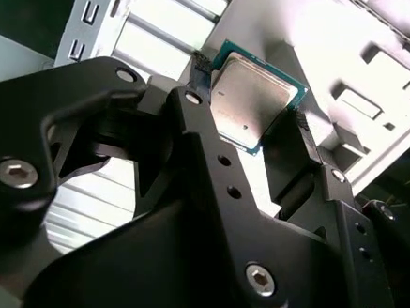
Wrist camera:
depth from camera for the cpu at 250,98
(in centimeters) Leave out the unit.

15.1

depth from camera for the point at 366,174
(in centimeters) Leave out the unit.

47.0

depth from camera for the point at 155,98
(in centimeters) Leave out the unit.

12.0

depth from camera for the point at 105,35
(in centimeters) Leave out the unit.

22.6

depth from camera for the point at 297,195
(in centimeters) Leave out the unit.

13.0

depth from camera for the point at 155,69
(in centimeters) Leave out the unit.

38.7

